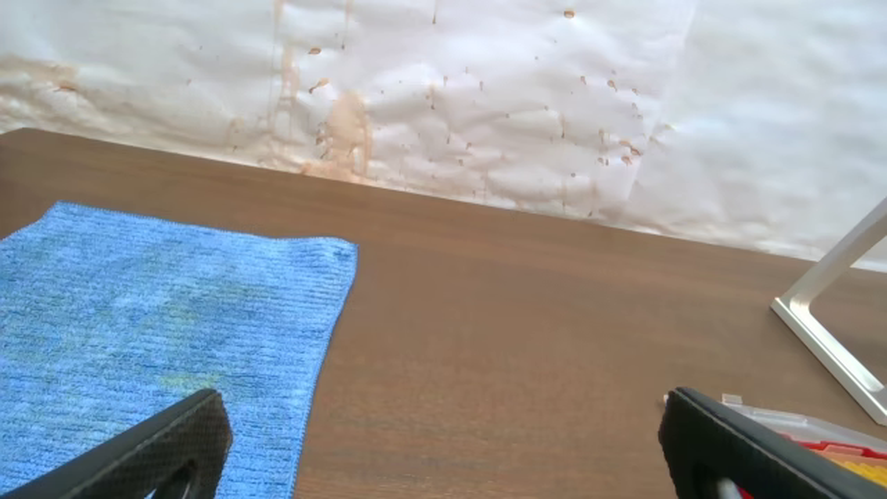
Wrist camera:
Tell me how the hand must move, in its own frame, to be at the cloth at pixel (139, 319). Left by 9.0 inches, down by 4.5 inches, forward by 7.2 inches.
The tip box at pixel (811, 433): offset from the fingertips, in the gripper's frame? Right by 11.0 inches, down by 8.0 inches, forward by 7.5 inches.
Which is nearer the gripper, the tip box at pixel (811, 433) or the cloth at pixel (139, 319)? The cloth.
